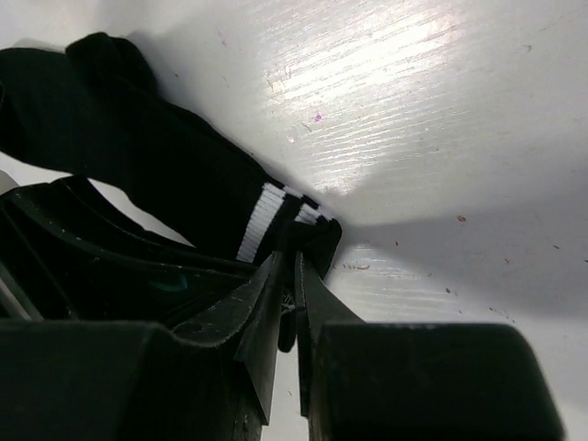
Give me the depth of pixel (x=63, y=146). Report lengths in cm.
about 23.9cm
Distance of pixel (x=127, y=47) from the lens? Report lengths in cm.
about 18.4cm
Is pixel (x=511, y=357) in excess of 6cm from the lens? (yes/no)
no
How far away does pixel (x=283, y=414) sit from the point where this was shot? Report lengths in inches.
about 9.5in
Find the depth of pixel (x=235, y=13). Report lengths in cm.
about 14.8cm
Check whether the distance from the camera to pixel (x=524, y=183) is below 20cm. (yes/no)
yes
